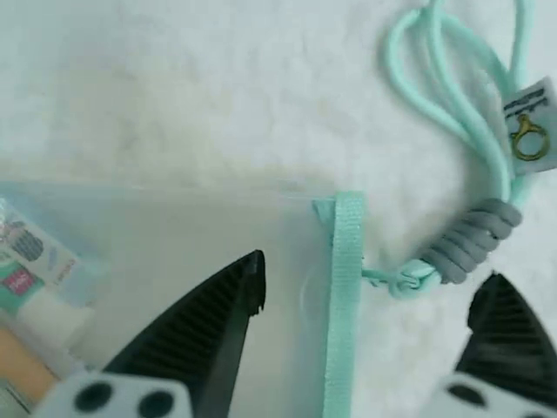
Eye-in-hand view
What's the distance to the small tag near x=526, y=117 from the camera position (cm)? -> The camera is 13.9 cm from the small tag near x=526, y=117.
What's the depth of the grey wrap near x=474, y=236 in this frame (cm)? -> Roughly 14.4 cm.
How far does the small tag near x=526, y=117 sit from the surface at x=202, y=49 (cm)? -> Straight line: 12.8 cm.
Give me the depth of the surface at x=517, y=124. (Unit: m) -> Depth: 0.142 m.
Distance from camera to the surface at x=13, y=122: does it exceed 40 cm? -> nope
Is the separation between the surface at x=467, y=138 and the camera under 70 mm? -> nope
